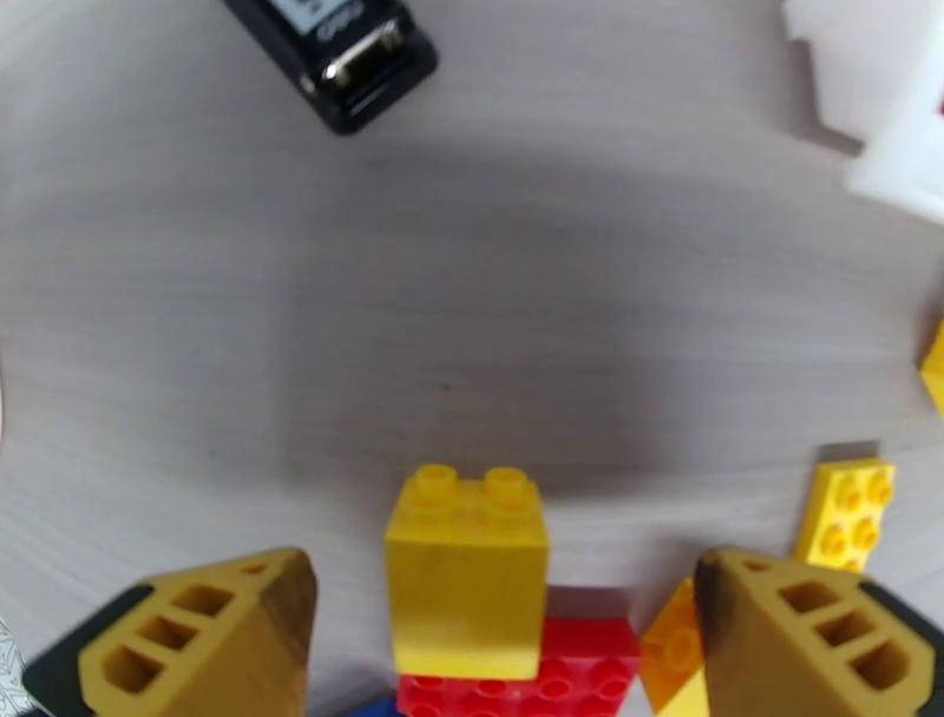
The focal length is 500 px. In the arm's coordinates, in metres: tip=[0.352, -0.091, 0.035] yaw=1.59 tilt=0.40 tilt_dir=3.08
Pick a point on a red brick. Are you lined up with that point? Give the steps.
Red brick: at (555, 684)
Where the gripper would land: (508, 583)
Gap right in the picture ≈ 0.014 m
Gap up in the picture ≈ -0.041 m
Picture right, in the arm's axes = (cos(yaw), sin(yaw)) = (cos(1.59), sin(1.59)) = (-0.019, 1.000)
Picture up, in the arm's axes = (-sin(yaw), cos(yaw)) = (-1.000, -0.019)
Move = gap right × picture right + gap up × picture up = 0.014 × (-0.019, 1.000) + (-0.041) × (-1.000, -0.019) = (0.041, 0.015) m
Target = tip + move = (0.352, -0.091) + (0.041, 0.015) = (0.393, -0.076) m
Length of the move = √(0.041² + 0.015²) = 0.044 m
Lined up (within 0.02 m)? 0.044 ≥ 0.02, so no
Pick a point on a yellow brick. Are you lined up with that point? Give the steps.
Yellow brick: at (469, 573)
Where the gripper would land: (508, 583)
Gap right in the picture ≈ -0.008 m
Gap up in the picture ≈ 0.005 m
Picture right, in the arm's axes = (cos(yaw), sin(yaw)) = (cos(1.59), sin(1.59)) = (-0.019, 1.000)
Picture up, in the arm's axes = (-sin(yaw), cos(yaw)) = (-1.000, -0.019)
Move = gap right × picture right + gap up × picture up = -0.008 × (-0.019, 1.000) + 0.005 × (-1.000, -0.019) = (-0.005, -0.008) m
Target = tip + move = (0.352, -0.091) + (-0.005, -0.008) = (0.347, -0.099) m
Length of the move = √((-0.005)² + (-0.008)²) = 0.009 m
Lined up (within 0.02 m)? 0.009 < 0.02, so yes
